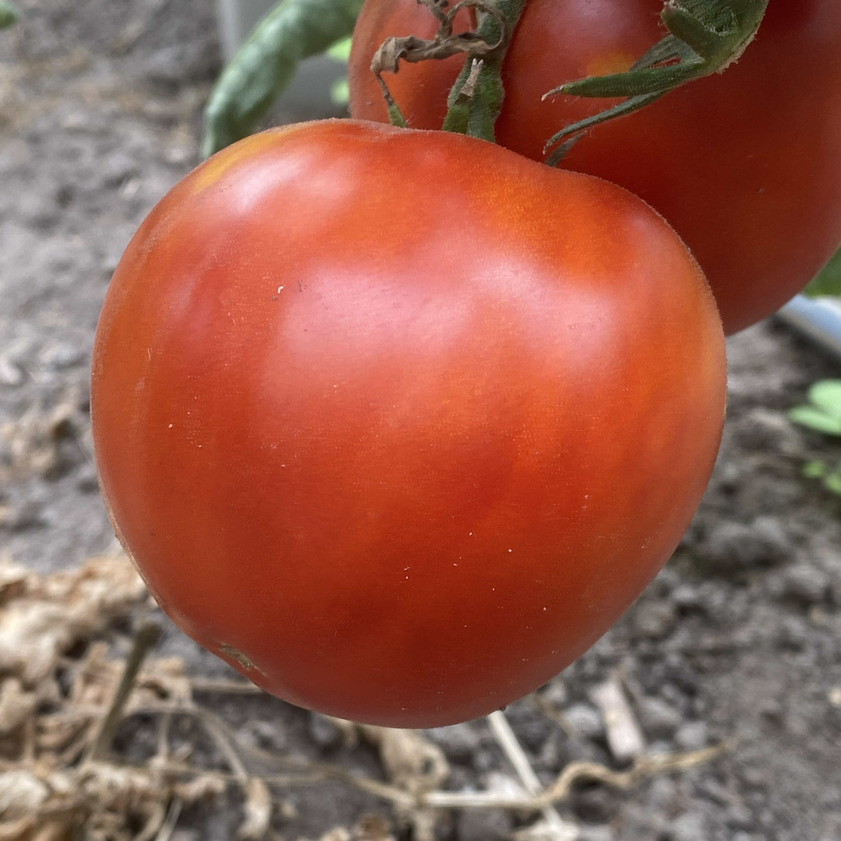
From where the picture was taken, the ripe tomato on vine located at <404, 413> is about 0.18 m away.
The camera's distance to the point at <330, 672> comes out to 0.19 m.
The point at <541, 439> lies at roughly 0.18 m from the camera.
